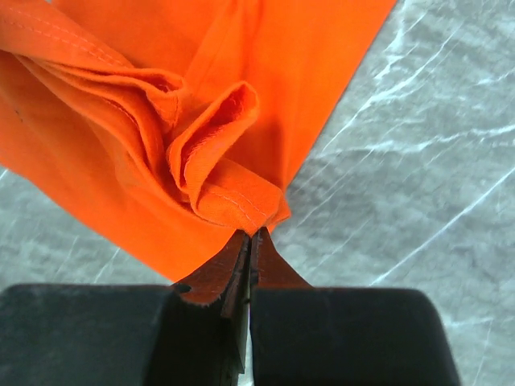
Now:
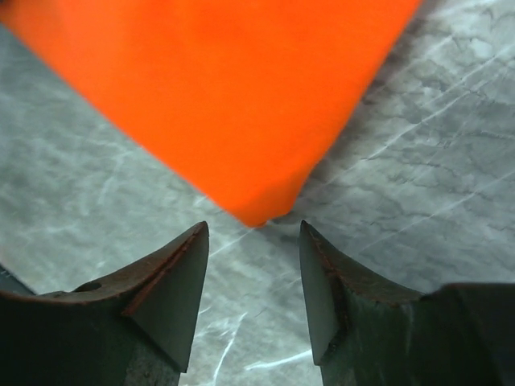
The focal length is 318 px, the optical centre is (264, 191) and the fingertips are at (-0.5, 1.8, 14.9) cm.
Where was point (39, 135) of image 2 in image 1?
[30, 239]
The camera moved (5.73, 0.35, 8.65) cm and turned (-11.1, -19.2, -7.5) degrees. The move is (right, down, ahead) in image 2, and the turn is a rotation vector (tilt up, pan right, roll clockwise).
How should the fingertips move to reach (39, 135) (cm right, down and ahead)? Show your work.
Same point in image 1: (30, 239)
Lens distortion: small
Corrected for the turn = (30, 239) rotated by (11.1, 19.2, 7.5) degrees = (166, 154)
Shift in x = 166 - 39 = 127 px
Pixels from centre = 166 - 264 = -98 px
Depth = (focal length × move right - pixels from centre × move ahead) / shift = (318 × 5.73 - (-98) × 8.65) / 127 = (1822.14 - (-847.7)) / 127 = 2669.84 / 127 = 21.0 cm
Right of the camera ≈ -15.1 cm
Down from the camera ≈ -3.8 cm
Offset = (right, down, depth) - fingertips = (-15.1, -3.8, 21.0) - (-0.5, 1.8, 14.9) = (-14.6, -5.6, 6.1) cm
Is that point where the fingertips would close? no
